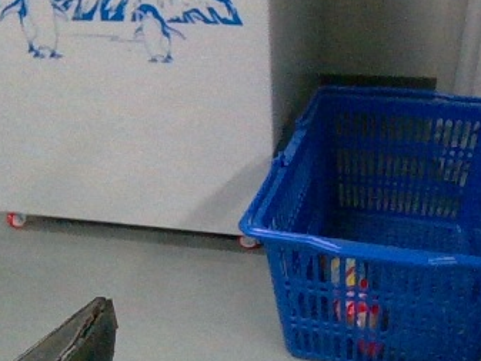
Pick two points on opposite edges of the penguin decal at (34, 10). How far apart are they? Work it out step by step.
True size ≈ 8.9 cm
Edge pixels: (5, 7), (66, 15)
Apparent size = √((66 − 5)² + (15 − 7)²) = 62 px
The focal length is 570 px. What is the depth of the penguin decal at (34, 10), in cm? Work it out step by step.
Distance from the camera = focal length × true size ÷ apparent size = 570 × 8.9 ÷ 62 = 81.8 cm
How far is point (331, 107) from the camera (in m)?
0.984
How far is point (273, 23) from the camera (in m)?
0.777
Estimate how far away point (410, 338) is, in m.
0.732
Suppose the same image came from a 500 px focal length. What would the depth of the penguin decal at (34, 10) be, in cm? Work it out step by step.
Distance from the camera = focal length × true size ÷ apparent size = 500 × 8.9 ÷ 62 = 71.8 cm
